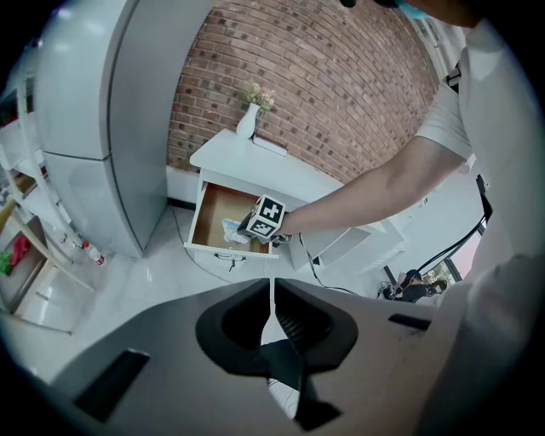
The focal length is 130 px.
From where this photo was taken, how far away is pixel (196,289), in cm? 72.3 cm.
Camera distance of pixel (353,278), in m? 1.517 m.
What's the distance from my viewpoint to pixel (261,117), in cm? 77.1 cm.
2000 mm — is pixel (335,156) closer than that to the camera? Yes.
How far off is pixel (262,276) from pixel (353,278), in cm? 134.1 cm.
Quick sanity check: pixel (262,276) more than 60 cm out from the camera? Yes.
